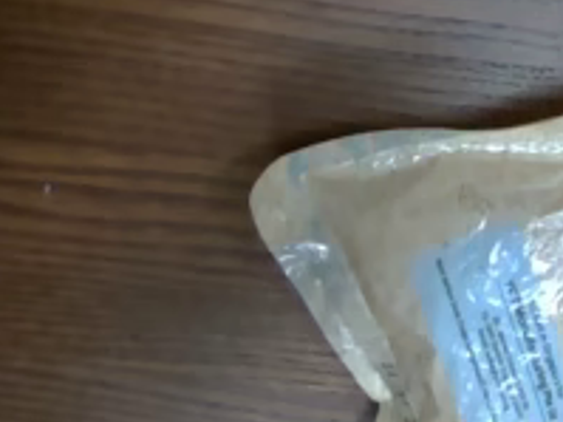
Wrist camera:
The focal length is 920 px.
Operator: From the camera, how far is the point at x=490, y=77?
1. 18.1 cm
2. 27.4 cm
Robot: 2.
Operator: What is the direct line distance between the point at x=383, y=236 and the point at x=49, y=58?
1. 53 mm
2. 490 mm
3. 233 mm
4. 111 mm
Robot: 4.
